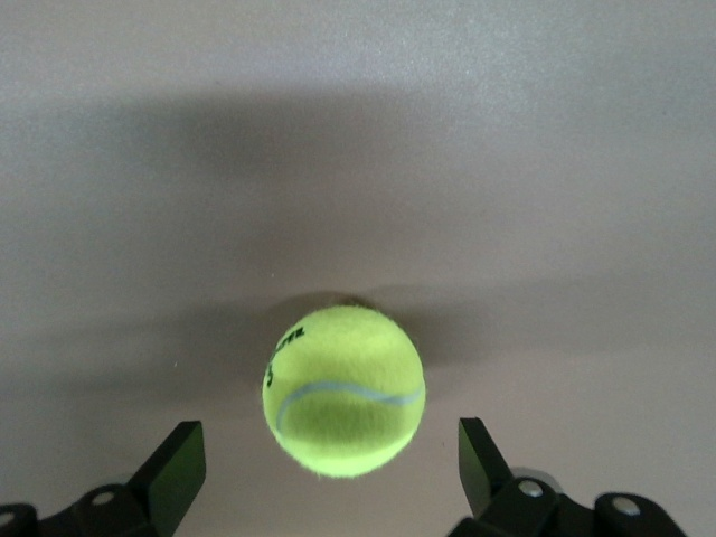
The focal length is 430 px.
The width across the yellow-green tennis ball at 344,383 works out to 0.065 metres.
